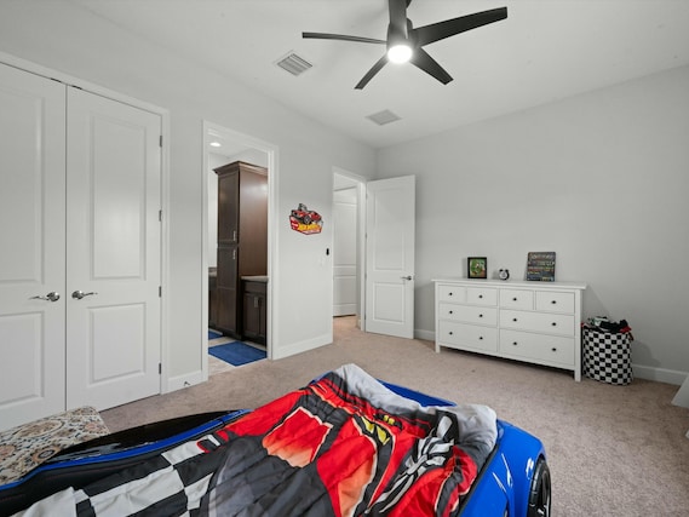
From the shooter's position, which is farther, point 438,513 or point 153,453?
point 153,453

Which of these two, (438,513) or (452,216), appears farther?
(452,216)

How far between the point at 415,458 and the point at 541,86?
375cm

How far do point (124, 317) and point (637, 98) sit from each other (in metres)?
5.08

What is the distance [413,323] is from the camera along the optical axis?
4.60 meters

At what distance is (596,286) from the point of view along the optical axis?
3.31 metres

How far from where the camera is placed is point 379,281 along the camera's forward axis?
4868 mm

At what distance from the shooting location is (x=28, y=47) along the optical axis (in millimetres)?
2147

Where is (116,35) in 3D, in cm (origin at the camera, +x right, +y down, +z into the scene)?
(-175, -172, 250)

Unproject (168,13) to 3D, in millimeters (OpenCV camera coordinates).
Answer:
(-1287, -1801, 2381)

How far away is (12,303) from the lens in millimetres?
2096

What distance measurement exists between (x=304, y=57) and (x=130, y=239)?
2.14 metres

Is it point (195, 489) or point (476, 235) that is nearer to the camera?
point (195, 489)

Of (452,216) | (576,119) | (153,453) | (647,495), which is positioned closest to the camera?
(153,453)

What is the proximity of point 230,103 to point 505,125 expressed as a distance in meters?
3.21

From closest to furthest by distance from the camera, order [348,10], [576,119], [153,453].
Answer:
1. [153,453]
2. [348,10]
3. [576,119]

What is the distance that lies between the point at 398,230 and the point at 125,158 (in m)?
3.34

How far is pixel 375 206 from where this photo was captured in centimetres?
493

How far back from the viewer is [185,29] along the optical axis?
8.33 feet

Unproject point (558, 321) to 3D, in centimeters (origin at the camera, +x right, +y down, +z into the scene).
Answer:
(214, 63, 314)

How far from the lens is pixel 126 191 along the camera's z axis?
2.55 meters

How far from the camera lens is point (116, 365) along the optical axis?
2.51 meters

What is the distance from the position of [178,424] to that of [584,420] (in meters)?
2.64
